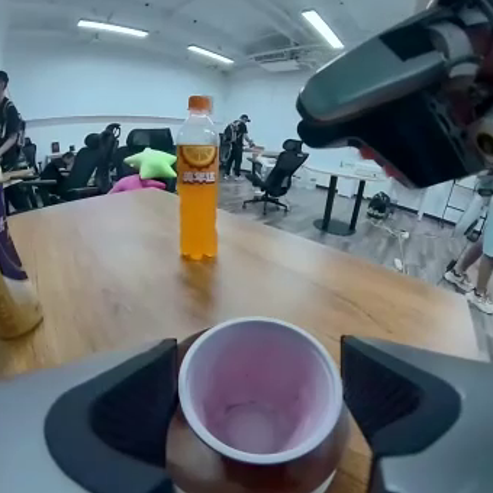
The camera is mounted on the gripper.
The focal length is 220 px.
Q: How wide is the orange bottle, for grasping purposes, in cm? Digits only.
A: 5.8
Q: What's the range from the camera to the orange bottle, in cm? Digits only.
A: 27.5
